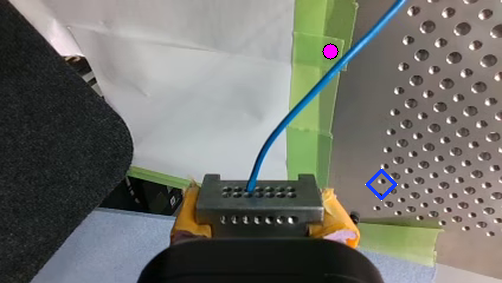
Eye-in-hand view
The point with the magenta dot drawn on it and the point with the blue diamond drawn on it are 14 cm apart.
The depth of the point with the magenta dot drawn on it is 27 cm.
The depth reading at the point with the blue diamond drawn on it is 34 cm.
